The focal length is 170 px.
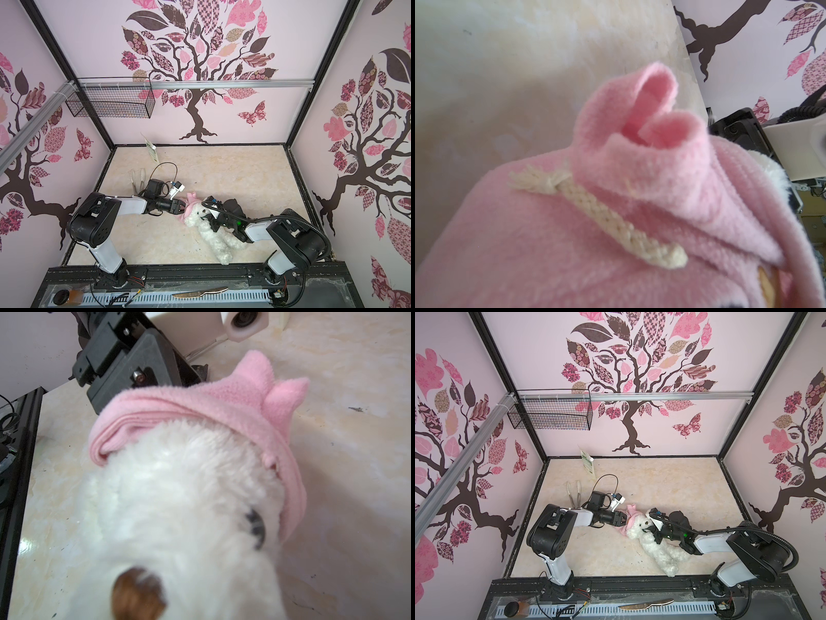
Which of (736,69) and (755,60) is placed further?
(736,69)

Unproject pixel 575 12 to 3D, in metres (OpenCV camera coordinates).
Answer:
(-0.043, -0.130, 0.168)

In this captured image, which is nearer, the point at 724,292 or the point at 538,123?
the point at 724,292

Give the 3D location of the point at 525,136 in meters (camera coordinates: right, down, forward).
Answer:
(-0.061, -0.010, 0.116)

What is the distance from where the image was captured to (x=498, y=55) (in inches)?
4.35

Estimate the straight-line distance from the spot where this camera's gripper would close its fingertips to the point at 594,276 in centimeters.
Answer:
5.2

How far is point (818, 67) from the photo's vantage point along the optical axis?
45.5 centimetres

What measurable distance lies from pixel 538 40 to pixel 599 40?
7.8cm

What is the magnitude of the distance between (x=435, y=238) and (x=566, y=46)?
0.145 meters

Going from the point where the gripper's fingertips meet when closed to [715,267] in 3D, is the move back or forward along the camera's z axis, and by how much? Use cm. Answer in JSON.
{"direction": "back", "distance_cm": 4.4}

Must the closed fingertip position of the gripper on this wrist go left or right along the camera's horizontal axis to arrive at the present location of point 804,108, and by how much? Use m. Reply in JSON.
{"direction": "right", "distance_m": 0.187}

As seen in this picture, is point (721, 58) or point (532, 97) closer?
point (532, 97)

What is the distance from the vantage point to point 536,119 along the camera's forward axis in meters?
0.122

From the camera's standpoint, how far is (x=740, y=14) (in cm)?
46.9

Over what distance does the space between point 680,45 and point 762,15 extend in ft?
0.825

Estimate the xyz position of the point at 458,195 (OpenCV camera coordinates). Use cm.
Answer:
(-7.7, 1.8, 8.9)

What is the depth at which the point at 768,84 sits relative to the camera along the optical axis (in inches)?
20.95

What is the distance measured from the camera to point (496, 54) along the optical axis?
110 millimetres

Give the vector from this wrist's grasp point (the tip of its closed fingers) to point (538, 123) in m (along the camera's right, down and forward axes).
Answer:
(-0.063, -0.067, 0.027)

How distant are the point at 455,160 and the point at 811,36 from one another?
30.13 inches

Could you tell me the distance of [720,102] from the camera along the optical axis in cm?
63.1

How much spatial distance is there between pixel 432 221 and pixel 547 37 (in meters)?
0.129

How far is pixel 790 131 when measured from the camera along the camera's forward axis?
0.129m

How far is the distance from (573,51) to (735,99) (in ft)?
2.143

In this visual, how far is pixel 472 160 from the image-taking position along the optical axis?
0.095 m

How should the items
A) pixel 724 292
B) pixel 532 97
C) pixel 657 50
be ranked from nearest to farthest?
pixel 724 292
pixel 532 97
pixel 657 50

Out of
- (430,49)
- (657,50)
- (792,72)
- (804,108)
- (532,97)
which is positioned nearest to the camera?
(430,49)
